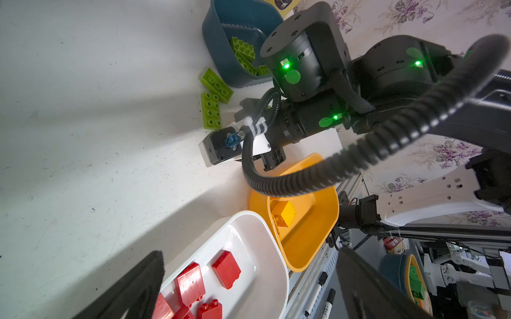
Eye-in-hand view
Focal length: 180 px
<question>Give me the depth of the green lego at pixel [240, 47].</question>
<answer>Roughly 41.0cm.</answer>
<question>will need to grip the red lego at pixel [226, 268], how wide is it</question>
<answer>Roughly 3.5cm.</answer>
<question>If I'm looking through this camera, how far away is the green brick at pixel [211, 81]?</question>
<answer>Roughly 34.1cm.</answer>
